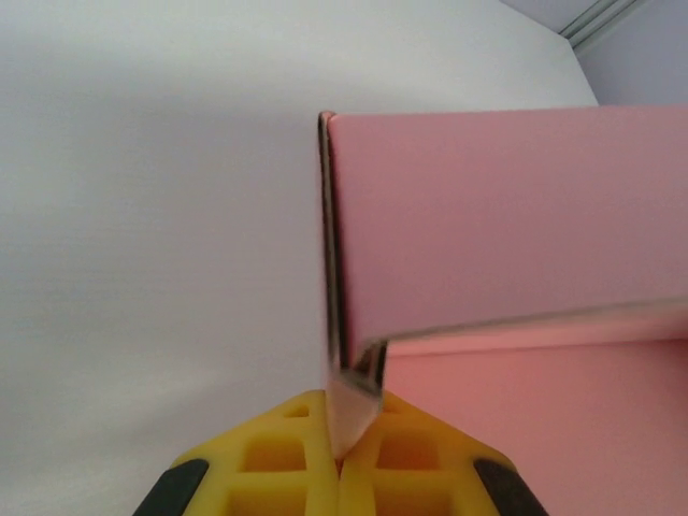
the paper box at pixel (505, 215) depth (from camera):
6.2 cm
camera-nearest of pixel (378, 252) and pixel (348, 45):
pixel (378, 252)
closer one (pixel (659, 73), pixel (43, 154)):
pixel (43, 154)
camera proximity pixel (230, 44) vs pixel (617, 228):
pixel (617, 228)
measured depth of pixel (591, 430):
14.3 cm
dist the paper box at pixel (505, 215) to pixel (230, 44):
25.3 cm
